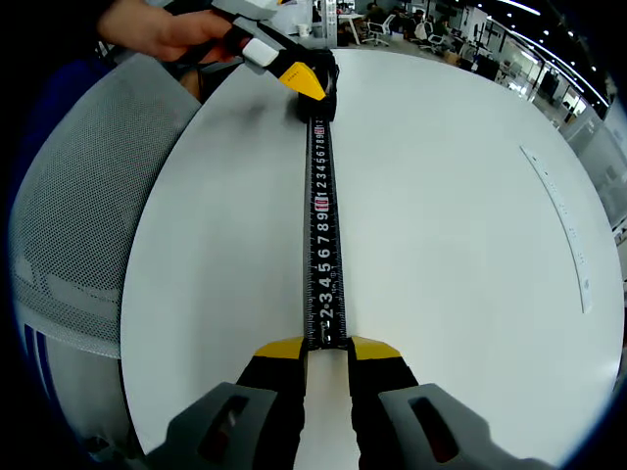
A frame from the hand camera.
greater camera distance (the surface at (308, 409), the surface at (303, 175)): the surface at (303, 175)
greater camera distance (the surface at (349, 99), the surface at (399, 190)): the surface at (349, 99)
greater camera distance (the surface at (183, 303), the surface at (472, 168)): the surface at (472, 168)
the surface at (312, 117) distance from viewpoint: 0.205 metres
